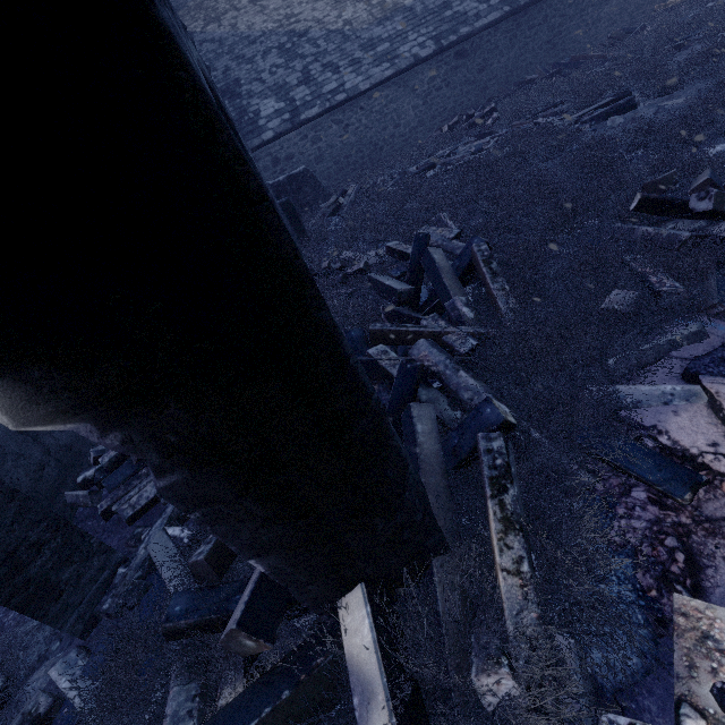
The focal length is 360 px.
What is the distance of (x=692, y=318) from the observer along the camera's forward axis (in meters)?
2.83

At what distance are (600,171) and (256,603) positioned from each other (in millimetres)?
6562

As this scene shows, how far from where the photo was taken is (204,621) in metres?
2.12

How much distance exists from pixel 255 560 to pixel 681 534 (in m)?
2.20

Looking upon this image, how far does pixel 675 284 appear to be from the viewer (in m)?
2.89

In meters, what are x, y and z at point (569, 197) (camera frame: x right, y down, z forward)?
(2.83, -2.25, 4.96)

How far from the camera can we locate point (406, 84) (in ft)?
45.8

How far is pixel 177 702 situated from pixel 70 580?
5.35ft

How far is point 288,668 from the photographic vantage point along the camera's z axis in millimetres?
1800

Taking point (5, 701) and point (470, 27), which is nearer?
point (5, 701)

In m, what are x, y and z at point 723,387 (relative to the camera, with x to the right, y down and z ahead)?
(2.23, 0.16, 2.24)

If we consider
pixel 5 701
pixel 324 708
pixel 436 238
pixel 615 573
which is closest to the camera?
pixel 324 708

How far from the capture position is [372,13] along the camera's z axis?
46.9 feet

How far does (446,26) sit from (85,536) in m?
18.8

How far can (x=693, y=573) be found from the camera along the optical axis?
1.79 m

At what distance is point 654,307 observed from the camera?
2906 mm

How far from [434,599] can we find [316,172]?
50.2 feet

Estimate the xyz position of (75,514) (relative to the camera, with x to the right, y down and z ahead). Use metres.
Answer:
(-3.63, 1.93, 4.59)

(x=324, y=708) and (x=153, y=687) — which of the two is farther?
(x=153, y=687)

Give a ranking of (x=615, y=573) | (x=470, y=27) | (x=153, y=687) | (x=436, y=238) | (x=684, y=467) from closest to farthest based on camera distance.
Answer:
(x=615, y=573) → (x=684, y=467) → (x=153, y=687) → (x=436, y=238) → (x=470, y=27)

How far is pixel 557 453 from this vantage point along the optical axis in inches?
94.5

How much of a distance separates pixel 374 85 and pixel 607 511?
52.3 feet
